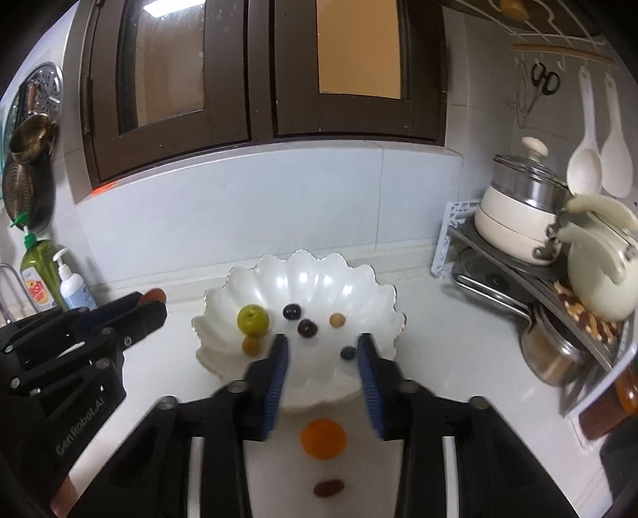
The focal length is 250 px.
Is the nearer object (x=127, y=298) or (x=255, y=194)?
(x=127, y=298)

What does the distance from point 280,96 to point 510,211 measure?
41.6cm

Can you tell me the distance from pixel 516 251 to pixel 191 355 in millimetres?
523

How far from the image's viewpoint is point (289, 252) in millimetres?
449

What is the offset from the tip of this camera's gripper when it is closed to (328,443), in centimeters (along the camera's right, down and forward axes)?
(0.5, 13.9, 8.2)

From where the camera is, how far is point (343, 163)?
373 millimetres

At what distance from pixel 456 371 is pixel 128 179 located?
0.627 m

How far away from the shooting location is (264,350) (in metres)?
0.336

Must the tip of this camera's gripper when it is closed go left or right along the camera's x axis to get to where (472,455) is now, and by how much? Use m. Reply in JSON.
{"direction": "right", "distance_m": 0.043}

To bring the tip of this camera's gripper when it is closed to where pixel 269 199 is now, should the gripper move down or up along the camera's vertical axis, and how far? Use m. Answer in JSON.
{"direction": "up", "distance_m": 0.158}

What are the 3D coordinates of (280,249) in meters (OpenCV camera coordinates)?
(-0.077, -0.044, 0.441)

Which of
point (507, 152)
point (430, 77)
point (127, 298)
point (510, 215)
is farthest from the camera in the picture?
point (507, 152)

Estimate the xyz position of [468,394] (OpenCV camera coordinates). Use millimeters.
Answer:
(201, 166, 266)

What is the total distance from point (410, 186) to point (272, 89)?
30.8 cm

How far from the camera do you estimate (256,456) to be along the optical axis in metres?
0.215

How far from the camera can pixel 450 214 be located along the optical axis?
1.266 ft

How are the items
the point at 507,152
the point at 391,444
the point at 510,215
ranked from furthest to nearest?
the point at 507,152 → the point at 510,215 → the point at 391,444

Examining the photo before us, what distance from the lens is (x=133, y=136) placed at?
0.304 m

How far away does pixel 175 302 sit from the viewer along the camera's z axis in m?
0.430

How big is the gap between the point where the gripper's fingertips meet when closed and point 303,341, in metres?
0.233

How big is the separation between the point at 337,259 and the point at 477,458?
387 millimetres

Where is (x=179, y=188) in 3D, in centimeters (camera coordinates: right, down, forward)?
(-23.2, -13.9, 33.3)

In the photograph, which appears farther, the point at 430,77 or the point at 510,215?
the point at 430,77

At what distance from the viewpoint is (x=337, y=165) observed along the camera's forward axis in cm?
37.3

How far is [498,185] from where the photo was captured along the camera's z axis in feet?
0.990

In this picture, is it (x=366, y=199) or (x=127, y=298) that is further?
(x=366, y=199)

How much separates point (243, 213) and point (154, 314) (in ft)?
0.978
